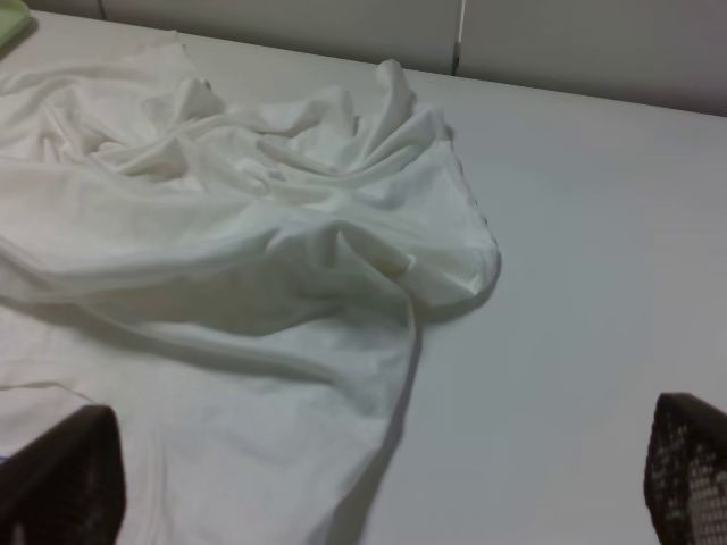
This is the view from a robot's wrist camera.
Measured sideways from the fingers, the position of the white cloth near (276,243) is 0.053 m left.
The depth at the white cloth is 0.399 m.
